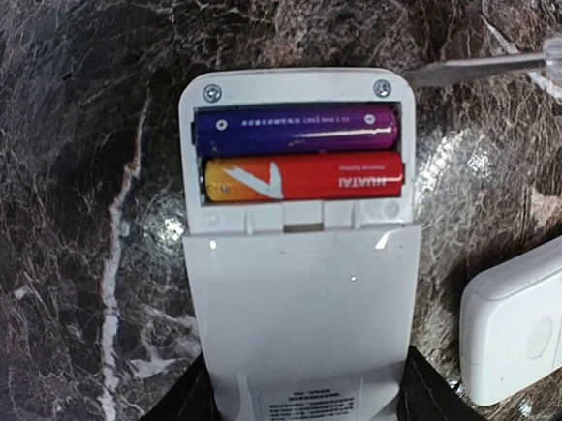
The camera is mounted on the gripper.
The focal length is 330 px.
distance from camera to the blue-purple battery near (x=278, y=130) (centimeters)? 6.8 centimeters
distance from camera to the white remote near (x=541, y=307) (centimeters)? 7.9 centimeters
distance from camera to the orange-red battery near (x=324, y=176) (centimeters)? 7.1 centimeters
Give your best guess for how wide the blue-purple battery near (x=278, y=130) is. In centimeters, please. 1.0 centimeters
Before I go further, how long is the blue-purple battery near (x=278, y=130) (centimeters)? 4.4 centimeters
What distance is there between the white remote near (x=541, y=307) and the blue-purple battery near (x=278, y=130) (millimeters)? 92 millimeters
